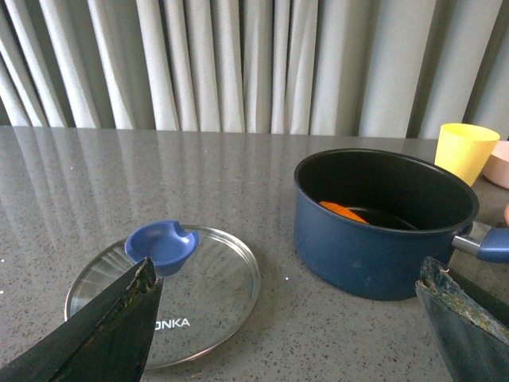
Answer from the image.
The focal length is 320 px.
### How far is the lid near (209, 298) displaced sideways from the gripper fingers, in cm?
4.9cm to the left to line up with the lid near (209, 298).

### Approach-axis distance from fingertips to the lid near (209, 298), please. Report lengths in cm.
12.5cm or so.

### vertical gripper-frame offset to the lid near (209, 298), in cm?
Around 15.5cm down, I think.

